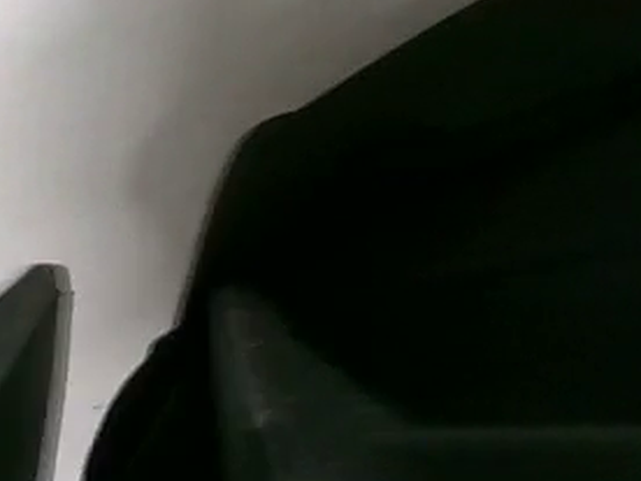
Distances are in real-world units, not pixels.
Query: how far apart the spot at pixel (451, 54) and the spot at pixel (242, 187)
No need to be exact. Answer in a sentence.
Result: Measured in 3D, the distance from the spot at pixel (451, 54) to the spot at pixel (242, 187) is 2 inches.
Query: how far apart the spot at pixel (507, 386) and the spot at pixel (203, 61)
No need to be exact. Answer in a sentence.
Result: Measured in 3D, the distance from the spot at pixel (507, 386) to the spot at pixel (203, 61) is 4 inches.
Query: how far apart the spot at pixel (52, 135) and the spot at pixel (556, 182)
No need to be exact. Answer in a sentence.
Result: Measured in 3D, the distance from the spot at pixel (52, 135) to the spot at pixel (556, 182) is 4 inches.
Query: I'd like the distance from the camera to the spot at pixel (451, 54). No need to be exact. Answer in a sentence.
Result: Relative to the camera, the spot at pixel (451, 54) sits at a depth of 6 inches.
